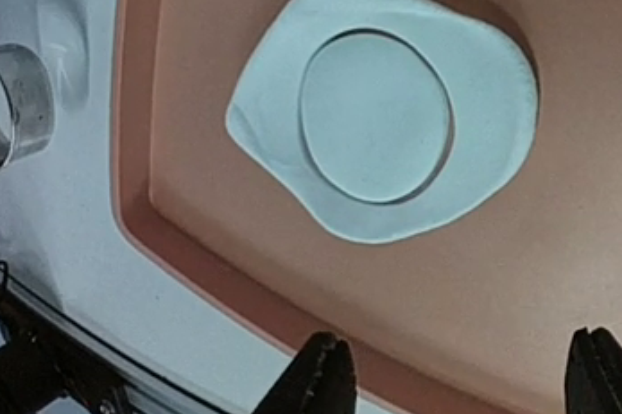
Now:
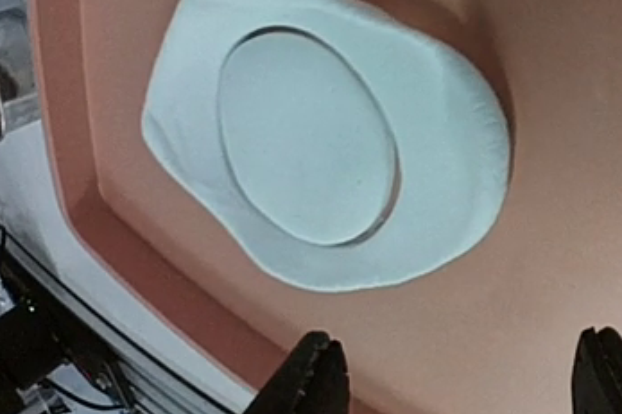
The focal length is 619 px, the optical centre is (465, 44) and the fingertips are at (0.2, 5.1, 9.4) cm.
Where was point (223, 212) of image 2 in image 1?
[295, 185]
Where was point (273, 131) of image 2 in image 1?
[349, 111]
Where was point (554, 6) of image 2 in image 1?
out of view
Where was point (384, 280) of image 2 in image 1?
[435, 223]
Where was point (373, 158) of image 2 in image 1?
[434, 122]
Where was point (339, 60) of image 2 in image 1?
[410, 49]
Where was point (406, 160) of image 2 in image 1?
[458, 120]
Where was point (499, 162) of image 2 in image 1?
[531, 108]
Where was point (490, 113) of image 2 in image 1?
[525, 72]
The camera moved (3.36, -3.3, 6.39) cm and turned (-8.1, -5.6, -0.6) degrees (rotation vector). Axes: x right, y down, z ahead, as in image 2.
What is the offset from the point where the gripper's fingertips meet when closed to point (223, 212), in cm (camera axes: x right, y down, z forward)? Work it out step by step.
Match in image 1: (295, 185)
Lens distortion: too large to triangulate
Estimated depth ≈ 18.4 cm
Right of the camera ≈ -7.8 cm
Down from the camera ≈ 5.4 cm
Offset = (right, down, depth) - fingertips = (-7.8, 5.4, 18.4) - (0.2, 5.1, 9.4) = (-8.0, 0.3, 9.0) cm
Between the fingers? no
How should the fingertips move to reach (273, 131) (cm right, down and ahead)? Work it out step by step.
Match in image 1: (349, 111)
Lens distortion: small
With the camera's turn undone = (349, 111) rotated by (8.1, 5.6, 0.6) degrees = (411, 22)
Disparity in x = 411 - 273 = 138 px
Pixels from centre = 411 - 465 = -54 px
Depth = (focal length × move right - pixels from centre × move ahead) / disparity = (619 × 3.36 - (-54) × 6.39) / 138 = (2079.84 - (-345.06)) / 138 = 2424.9 / 138 = 17.6 cm
Right of the camera ≈ -5.7 cm
Down from the camera ≈ 2.6 cm
Offset = (right, down, depth) - fingertips = (-5.7, 2.6, 17.6) - (0.2, 5.1, 9.4) = (-5.9, -2.5, 8.2) cm
Between the fingers? no
